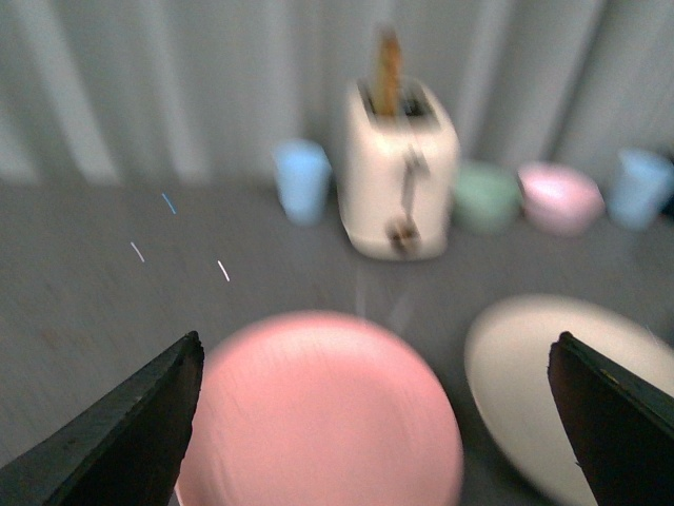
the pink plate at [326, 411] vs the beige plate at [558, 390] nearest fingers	the beige plate
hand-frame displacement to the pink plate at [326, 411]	left 1.7 cm, down 23.7 cm, forward 18.0 cm
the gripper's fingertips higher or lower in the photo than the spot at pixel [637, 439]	higher
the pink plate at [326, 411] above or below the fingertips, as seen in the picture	below
